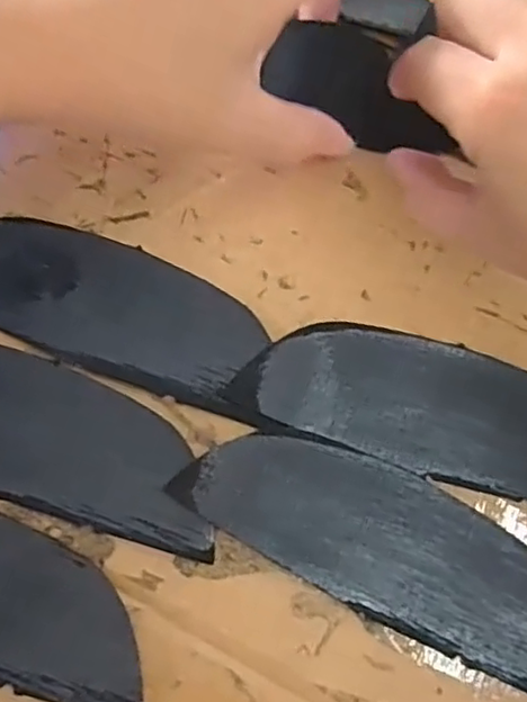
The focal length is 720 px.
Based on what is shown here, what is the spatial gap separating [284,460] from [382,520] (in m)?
0.038

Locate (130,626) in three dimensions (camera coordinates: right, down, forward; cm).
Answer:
(-4.2, 8.7, 22.9)

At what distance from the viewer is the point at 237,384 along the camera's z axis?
252 mm

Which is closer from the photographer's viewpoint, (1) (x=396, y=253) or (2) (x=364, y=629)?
(2) (x=364, y=629)

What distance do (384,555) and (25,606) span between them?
11.6 centimetres

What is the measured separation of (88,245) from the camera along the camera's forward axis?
0.867 ft

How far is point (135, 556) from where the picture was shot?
9.35 inches

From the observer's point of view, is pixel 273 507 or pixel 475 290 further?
pixel 475 290

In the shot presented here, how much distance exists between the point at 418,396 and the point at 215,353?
0.240 feet

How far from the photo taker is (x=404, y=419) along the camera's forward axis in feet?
0.823

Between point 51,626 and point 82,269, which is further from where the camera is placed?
point 82,269

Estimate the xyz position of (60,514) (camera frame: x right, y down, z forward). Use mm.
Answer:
(-67, 54, 240)

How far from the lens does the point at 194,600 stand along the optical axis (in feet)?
0.768

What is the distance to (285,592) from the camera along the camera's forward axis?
0.775 ft

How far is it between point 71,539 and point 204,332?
0.271 ft

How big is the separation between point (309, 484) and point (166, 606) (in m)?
0.061

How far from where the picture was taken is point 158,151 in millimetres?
278

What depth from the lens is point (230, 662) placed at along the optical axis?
0.754ft

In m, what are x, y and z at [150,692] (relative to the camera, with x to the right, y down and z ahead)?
(-0.035, 0.106, 0.226)

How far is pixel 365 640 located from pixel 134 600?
75 mm

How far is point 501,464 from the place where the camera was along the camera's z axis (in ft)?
0.812
